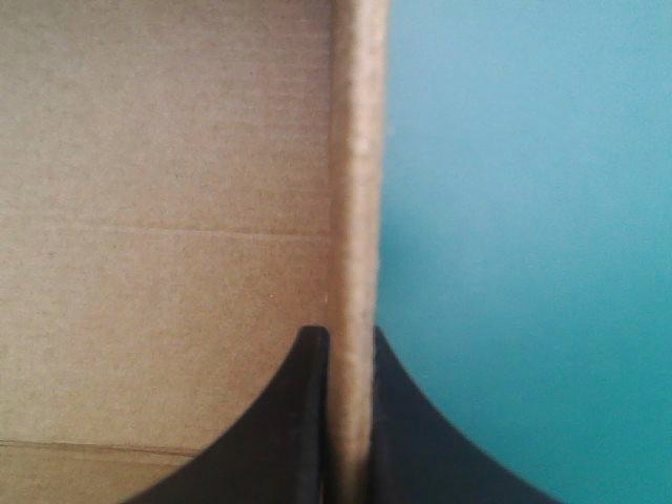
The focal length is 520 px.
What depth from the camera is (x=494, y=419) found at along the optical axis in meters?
0.223

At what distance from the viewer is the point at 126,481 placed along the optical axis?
17.1 centimetres

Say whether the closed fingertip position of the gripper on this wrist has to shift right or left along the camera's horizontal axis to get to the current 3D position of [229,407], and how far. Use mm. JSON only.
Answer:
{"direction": "left", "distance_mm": 36}

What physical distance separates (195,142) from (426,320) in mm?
119

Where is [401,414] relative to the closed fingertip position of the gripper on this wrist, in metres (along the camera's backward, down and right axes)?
(0.040, -0.003, 0.009)

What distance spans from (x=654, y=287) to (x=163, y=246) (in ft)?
0.642

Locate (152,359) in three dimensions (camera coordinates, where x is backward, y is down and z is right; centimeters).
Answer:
(-16.6, 4.2, -5.8)

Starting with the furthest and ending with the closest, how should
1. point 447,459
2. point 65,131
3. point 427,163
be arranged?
1. point 427,163
2. point 65,131
3. point 447,459

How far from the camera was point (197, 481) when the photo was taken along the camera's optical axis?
6.3 cm

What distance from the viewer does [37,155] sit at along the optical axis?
0.155 m

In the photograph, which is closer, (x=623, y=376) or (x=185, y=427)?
(x=185, y=427)

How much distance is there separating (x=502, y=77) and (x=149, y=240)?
14.6 centimetres

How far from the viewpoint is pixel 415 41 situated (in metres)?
0.203

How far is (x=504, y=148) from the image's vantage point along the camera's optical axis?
8.23 inches

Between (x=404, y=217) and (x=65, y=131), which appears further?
(x=404, y=217)

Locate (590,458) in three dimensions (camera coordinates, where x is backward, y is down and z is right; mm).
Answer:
(-226, 100, 111)

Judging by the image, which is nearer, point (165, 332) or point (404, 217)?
point (165, 332)

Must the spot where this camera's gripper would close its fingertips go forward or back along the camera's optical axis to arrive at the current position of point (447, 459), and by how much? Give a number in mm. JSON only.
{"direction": "back", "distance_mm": 53}

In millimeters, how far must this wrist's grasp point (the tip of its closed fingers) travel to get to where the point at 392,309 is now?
96

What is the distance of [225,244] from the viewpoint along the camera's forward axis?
160 millimetres

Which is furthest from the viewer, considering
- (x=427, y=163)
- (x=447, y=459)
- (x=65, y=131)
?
(x=427, y=163)

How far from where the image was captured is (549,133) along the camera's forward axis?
8.23 inches

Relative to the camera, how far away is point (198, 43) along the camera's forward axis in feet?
0.494

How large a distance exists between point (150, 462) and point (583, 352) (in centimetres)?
17.4

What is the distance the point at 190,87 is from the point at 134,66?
0.017 metres

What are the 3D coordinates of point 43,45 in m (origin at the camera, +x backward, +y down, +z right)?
(-0.151, -0.052, -0.084)

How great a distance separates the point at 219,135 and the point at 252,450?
10.5 centimetres
